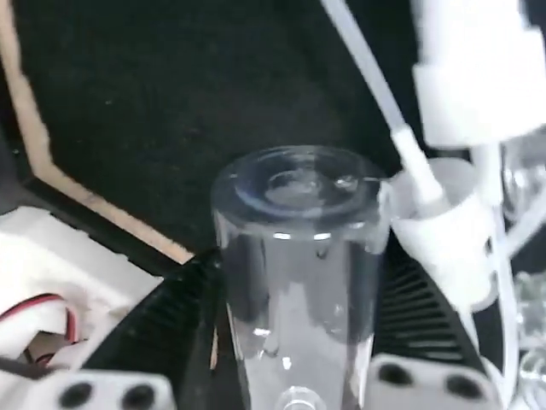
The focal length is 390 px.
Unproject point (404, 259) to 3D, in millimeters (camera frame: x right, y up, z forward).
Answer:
(40, -17, 112)

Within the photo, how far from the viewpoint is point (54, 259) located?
5.07 inches

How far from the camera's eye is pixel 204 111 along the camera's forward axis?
10.9 cm

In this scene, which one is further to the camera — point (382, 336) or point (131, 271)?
point (131, 271)

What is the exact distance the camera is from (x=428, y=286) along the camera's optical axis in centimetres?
10.2

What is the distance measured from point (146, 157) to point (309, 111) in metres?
0.05

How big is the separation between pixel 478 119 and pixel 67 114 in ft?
0.36

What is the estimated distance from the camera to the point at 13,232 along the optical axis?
5.00 inches

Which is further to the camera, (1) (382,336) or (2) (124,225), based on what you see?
(2) (124,225)

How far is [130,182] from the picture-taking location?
0.412ft

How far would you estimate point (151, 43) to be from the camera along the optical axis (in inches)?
3.96

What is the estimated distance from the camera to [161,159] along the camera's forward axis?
4.70 inches

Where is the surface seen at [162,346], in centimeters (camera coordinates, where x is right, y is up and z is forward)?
(-2.4, -3.3, 8.9)

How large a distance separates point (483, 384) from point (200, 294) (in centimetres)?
6.8

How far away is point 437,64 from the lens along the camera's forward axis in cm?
8.4

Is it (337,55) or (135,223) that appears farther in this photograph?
(135,223)

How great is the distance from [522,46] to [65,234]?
14.0 centimetres
